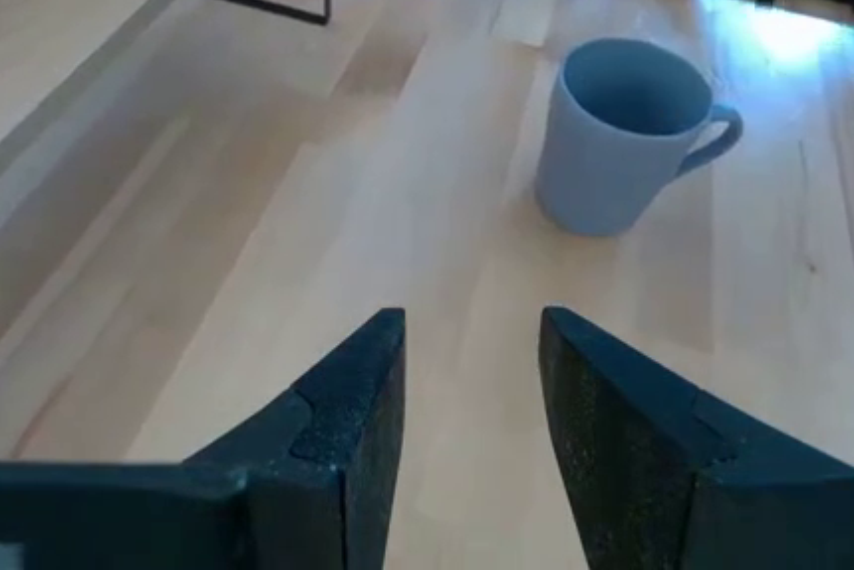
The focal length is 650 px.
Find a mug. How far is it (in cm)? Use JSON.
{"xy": [632, 114], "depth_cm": 40.4}
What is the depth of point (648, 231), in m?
0.427
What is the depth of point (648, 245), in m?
0.420
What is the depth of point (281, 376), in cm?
34.4
